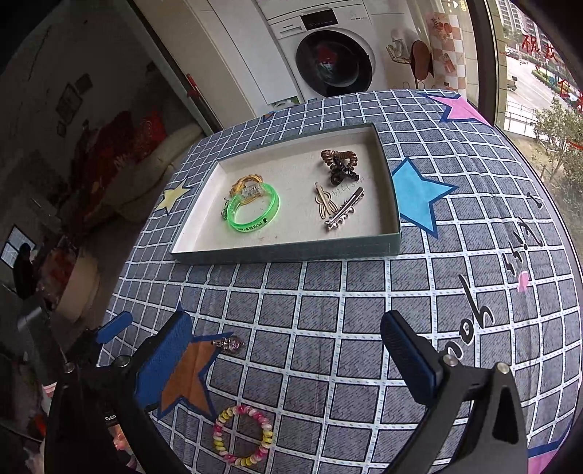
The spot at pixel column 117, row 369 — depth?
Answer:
Approx. 58 mm
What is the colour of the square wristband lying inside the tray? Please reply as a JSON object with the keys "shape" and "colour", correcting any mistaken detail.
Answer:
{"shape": "round, not square", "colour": "green"}
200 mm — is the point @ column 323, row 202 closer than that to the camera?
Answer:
No
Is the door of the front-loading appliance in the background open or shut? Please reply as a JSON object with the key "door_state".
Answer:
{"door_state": "shut"}
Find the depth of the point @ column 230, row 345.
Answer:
Approx. 211 mm
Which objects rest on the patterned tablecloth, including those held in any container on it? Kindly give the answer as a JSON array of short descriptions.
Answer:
["shallow rectangular tray", "green wristband", "yellowish-brown hair accessory", "dark brown hair accessory", "gold-coloured wire-like item", "silver and dark elongated item", "pink and yellow beaded bracelet", "small metallic trinket"]
